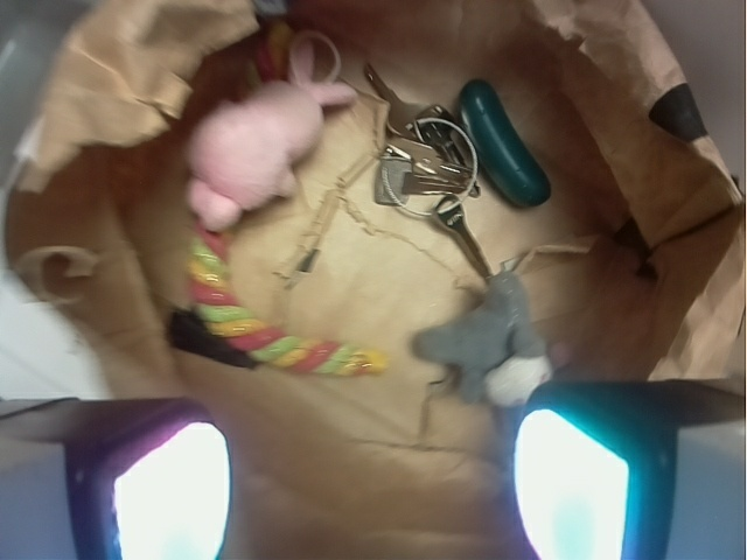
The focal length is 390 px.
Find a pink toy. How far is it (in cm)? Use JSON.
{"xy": [251, 145], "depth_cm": 15.7}
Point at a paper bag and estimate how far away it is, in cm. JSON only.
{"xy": [118, 70], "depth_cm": 10.8}
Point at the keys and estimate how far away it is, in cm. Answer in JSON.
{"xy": [423, 163], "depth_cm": 20.8}
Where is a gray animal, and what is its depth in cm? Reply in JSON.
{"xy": [489, 341], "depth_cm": 18.6}
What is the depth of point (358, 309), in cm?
21.4
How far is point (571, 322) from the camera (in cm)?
21.7
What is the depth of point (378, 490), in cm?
20.9
